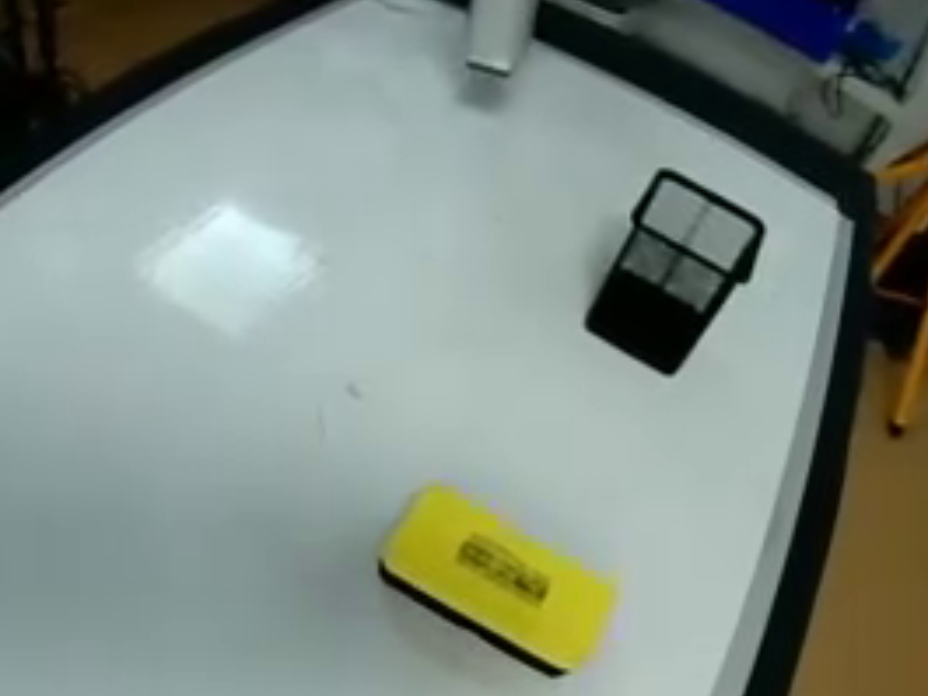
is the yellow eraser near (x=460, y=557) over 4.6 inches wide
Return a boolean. false
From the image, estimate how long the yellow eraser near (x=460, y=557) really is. 4.3 inches.
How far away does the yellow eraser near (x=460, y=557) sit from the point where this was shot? I'd estimate 13.7 inches.
